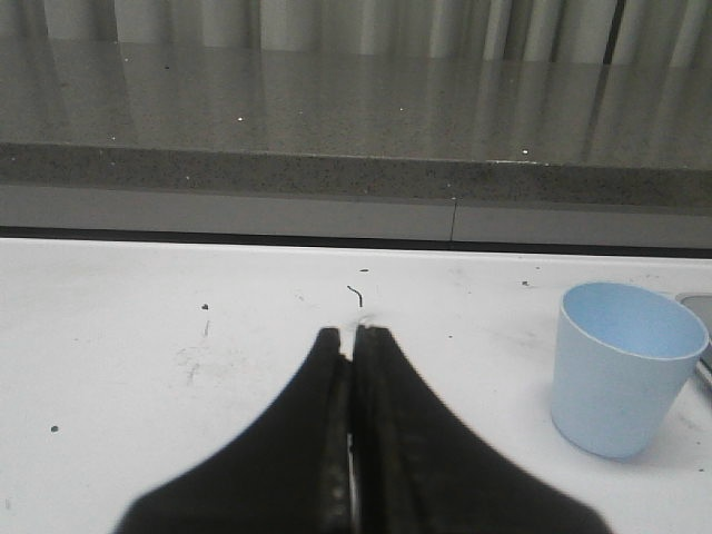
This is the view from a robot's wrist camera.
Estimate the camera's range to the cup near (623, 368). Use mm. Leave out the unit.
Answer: 287
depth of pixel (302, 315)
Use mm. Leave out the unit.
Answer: 438
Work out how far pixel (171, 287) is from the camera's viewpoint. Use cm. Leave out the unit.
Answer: 46.7
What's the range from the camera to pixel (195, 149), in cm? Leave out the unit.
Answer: 50.2
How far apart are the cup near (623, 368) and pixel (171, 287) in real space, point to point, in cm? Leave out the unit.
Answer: 34.8
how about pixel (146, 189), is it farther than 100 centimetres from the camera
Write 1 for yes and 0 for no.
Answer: 0
